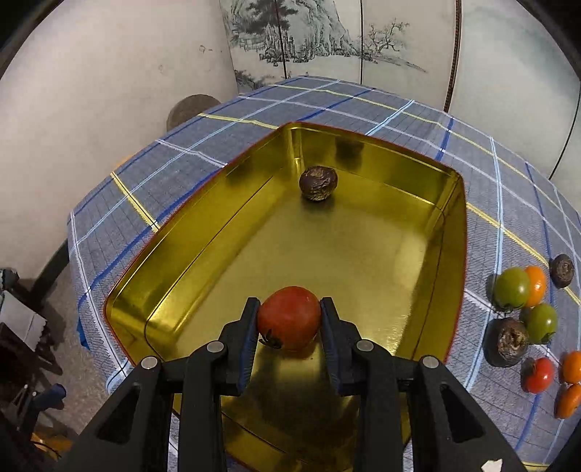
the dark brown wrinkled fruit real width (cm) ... 3
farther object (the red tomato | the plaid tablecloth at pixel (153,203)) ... plaid tablecloth
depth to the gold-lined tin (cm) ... 14
